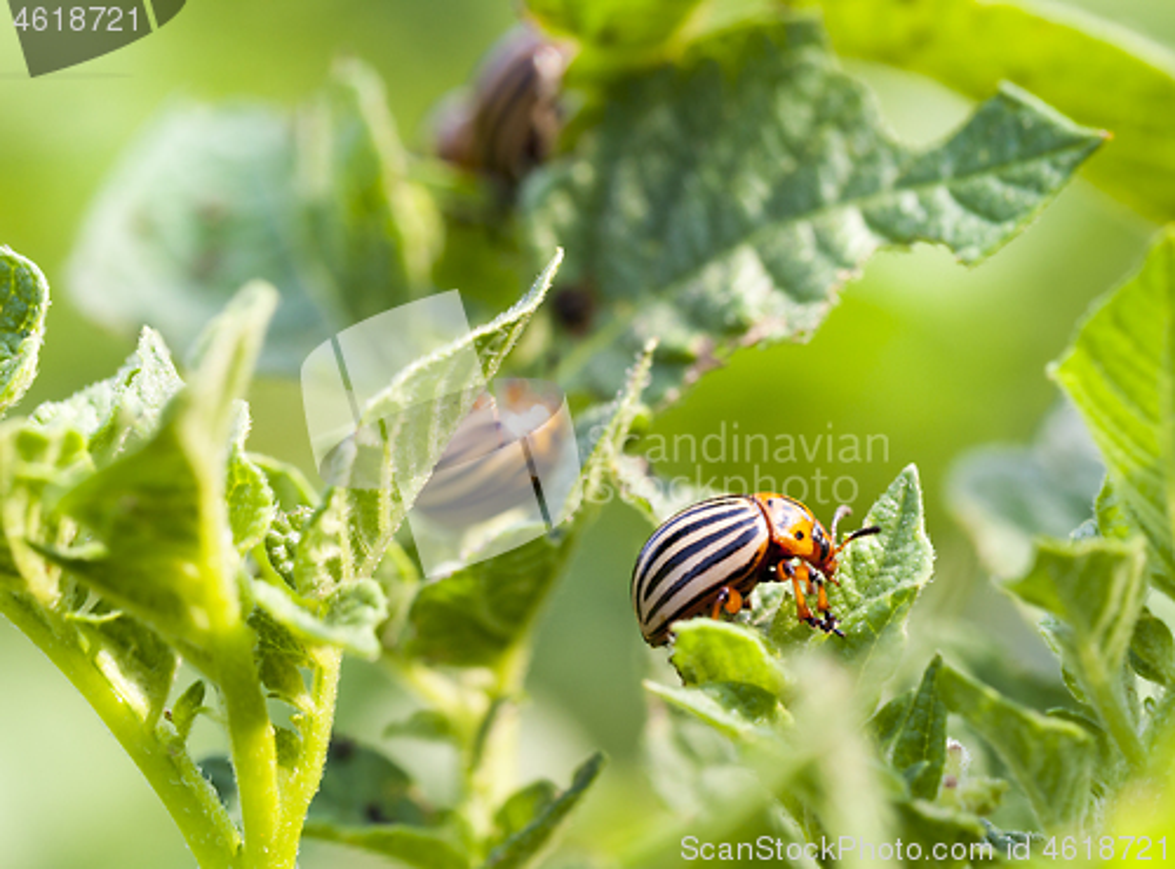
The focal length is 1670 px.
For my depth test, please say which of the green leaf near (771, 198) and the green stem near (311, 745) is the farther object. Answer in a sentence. Between the green leaf near (771, 198) and the green stem near (311, 745), the one lying at greater depth is the green leaf.
